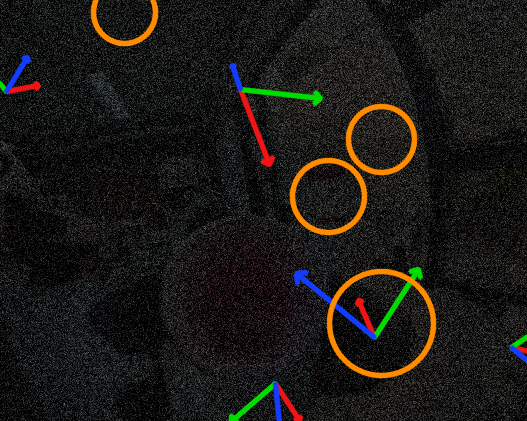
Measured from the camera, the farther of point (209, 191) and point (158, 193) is point (158, 193).
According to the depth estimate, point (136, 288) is 0.2 feet from the camera.
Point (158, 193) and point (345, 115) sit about 11.8 feet from each other.
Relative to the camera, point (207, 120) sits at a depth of 10.4 feet.
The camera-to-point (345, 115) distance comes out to 3.5 feet.
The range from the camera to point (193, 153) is 11.0 feet.
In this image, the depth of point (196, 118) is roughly 10.8 feet.
